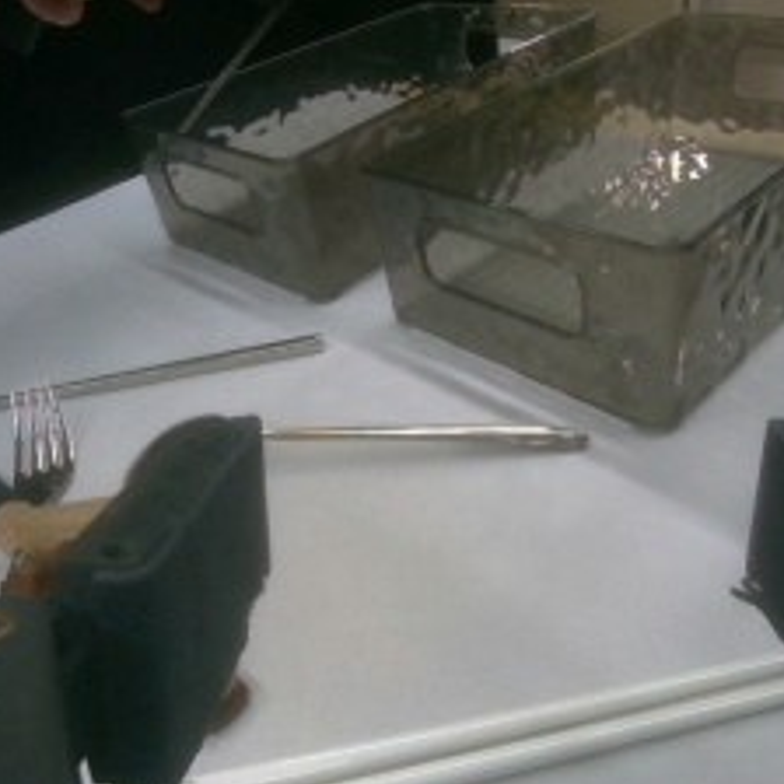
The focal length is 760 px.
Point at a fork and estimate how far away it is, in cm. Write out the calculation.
Position in the image: (40, 432)
Edge pixels: (16, 445), (72, 442)
Apparent size = √((72 - 16)² + (445 - 442)²) = 56 px
Physical size ≈ 2.4 cm
Depth = focal length × physical size / apparent size = 760 × 2.4 / 56 = 32.6 cm
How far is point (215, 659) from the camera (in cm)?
7.9
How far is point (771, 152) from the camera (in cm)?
45.3
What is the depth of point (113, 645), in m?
0.064
